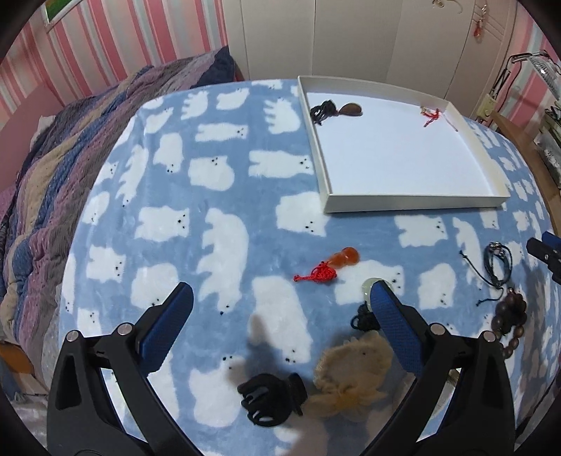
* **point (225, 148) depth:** 25.9 cm
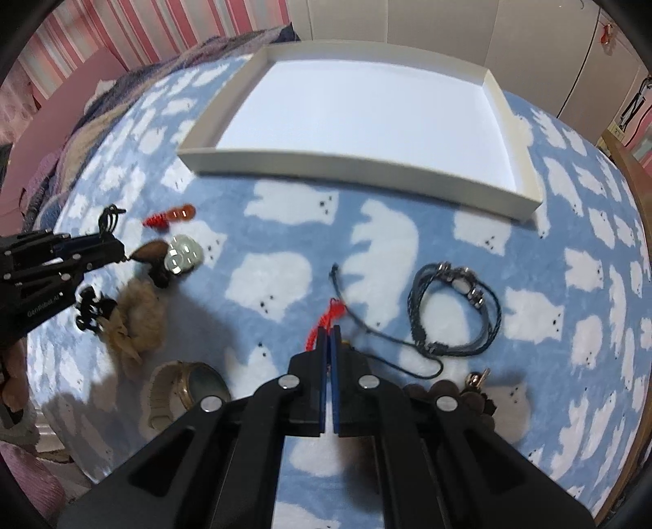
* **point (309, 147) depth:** 21.6 cm
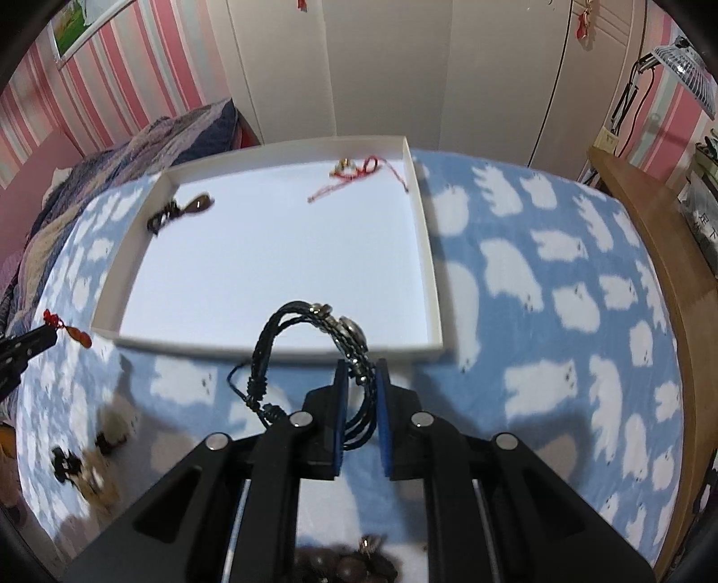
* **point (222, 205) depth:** 28.4 cm
